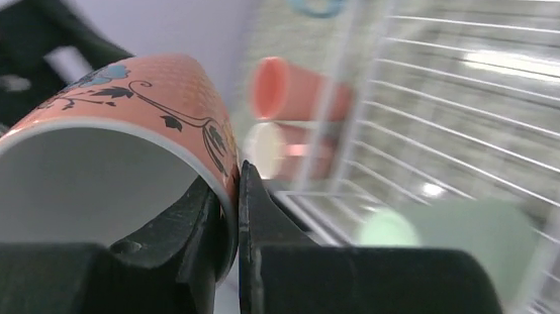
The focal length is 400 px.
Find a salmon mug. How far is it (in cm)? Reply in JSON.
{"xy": [114, 147], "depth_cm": 16.0}
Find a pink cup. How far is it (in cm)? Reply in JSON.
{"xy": [285, 91], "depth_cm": 51.4}
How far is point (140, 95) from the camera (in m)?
0.123
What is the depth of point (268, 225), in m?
0.085
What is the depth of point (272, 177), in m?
0.542
